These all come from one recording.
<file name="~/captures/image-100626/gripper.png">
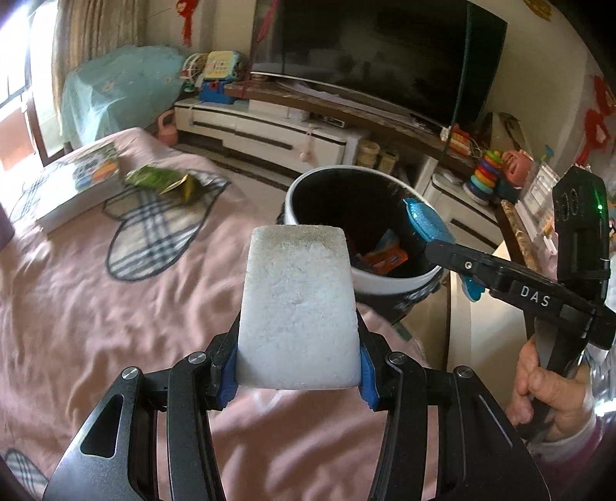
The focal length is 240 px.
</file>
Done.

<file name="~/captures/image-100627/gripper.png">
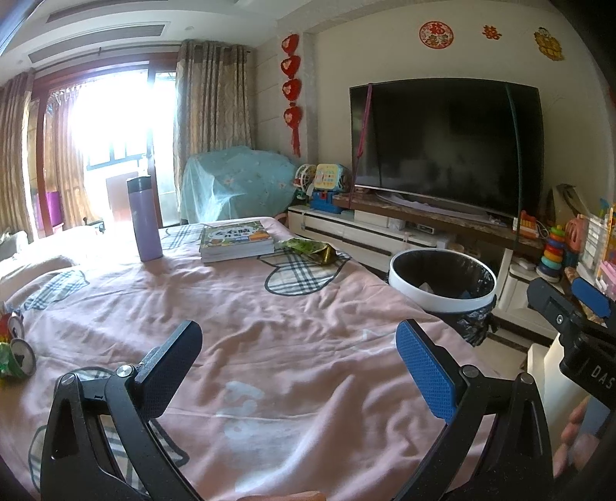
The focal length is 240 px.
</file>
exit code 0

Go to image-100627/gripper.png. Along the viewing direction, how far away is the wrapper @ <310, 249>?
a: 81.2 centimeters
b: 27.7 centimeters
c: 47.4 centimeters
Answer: c
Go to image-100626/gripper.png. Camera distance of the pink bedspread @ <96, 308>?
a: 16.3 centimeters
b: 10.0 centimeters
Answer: a
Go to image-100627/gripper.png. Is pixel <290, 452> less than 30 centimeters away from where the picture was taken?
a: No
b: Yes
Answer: b
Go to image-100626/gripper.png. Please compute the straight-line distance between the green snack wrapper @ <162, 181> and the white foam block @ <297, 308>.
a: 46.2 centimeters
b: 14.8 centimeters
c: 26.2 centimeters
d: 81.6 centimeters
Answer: c
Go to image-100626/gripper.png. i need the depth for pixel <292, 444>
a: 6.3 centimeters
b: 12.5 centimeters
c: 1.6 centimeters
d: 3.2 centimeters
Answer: b
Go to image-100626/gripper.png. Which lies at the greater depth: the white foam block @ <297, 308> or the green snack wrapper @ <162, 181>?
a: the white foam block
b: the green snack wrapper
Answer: b
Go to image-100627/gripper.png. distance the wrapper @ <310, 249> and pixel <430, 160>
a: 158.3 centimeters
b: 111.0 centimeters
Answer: b
